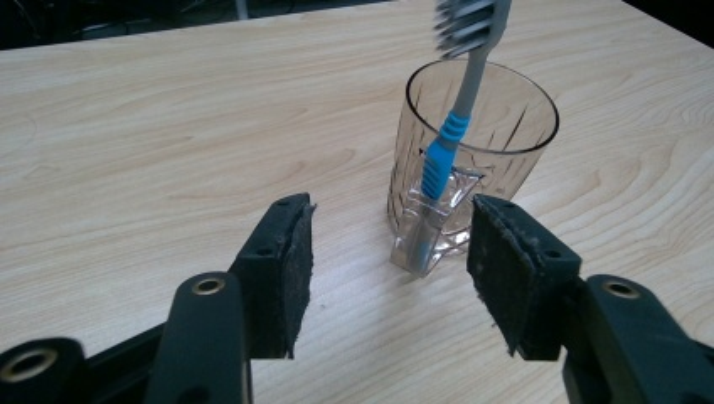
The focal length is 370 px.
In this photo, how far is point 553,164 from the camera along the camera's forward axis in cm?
30.9

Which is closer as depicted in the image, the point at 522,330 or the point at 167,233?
the point at 522,330

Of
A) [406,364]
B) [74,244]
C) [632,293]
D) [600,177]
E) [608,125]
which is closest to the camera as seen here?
[632,293]

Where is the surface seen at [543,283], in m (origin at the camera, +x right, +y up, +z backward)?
(0.036, -0.016, -0.071)

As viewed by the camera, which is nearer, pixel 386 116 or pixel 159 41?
pixel 386 116

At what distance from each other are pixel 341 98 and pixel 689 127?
345 mm

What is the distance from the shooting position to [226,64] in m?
0.36

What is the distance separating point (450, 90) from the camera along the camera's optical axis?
22.5 centimetres

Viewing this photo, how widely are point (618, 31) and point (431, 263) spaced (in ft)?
1.55

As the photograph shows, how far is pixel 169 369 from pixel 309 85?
32.7 cm

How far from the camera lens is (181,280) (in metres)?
0.22

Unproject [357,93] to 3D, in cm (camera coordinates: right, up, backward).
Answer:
(0.0, 10.4, -34.7)

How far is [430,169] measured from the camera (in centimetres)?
14.8

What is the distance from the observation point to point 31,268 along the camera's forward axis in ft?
0.70

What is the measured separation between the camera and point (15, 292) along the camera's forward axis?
0.20 metres

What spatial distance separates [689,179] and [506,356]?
0.823 feet

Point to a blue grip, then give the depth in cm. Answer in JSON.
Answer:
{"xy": [455, 127], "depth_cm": 13.0}

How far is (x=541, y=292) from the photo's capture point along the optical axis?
0.07m
